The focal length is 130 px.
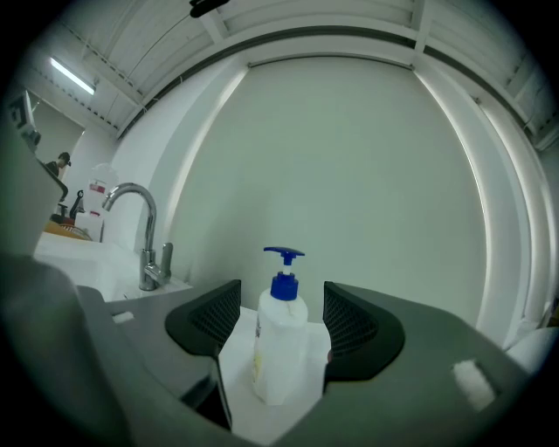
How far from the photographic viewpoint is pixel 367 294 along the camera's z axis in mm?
62

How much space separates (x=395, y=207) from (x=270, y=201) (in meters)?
0.41

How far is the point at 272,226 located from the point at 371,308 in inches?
14.62

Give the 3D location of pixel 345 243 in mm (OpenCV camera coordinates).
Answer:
(188, 69, 354)

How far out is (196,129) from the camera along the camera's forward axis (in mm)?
576

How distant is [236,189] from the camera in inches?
18.80

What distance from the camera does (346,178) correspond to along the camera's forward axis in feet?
1.30

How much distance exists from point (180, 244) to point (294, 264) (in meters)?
0.48

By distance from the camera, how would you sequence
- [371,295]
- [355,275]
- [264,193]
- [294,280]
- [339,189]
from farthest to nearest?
[264,193] → [339,189] → [355,275] → [294,280] → [371,295]

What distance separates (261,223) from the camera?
0.42m

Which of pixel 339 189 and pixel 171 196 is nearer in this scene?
pixel 339 189

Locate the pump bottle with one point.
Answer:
(280, 345)

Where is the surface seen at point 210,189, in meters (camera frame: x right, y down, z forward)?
(-0.293, -0.126, 0.510)

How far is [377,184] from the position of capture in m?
0.37

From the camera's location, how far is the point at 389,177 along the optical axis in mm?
362

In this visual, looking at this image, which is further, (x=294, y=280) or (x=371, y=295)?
(x=294, y=280)

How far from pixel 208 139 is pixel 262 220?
0.58 m

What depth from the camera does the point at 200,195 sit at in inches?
20.28
